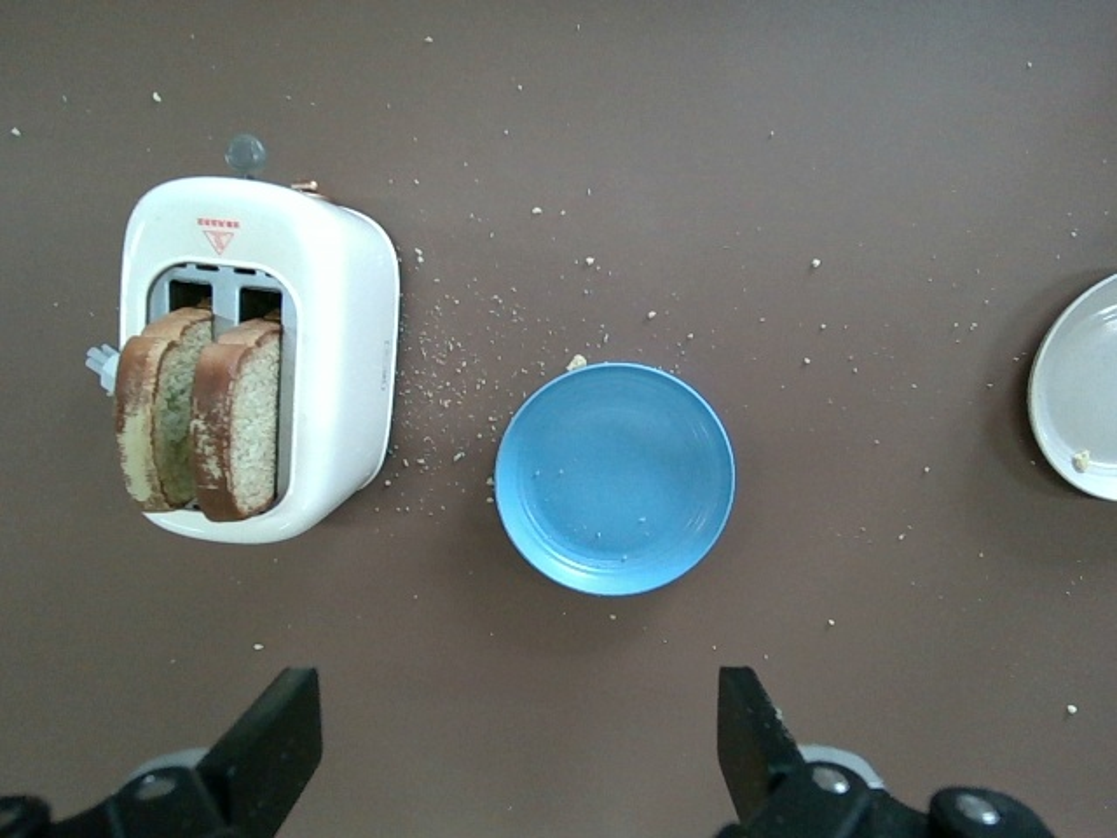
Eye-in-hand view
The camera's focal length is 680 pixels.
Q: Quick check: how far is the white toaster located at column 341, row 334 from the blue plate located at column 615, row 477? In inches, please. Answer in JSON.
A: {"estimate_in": 10.2}
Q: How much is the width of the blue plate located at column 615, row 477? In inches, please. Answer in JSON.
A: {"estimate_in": 7.7}
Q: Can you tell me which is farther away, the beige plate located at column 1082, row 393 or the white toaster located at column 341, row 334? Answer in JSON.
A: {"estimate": "beige plate"}
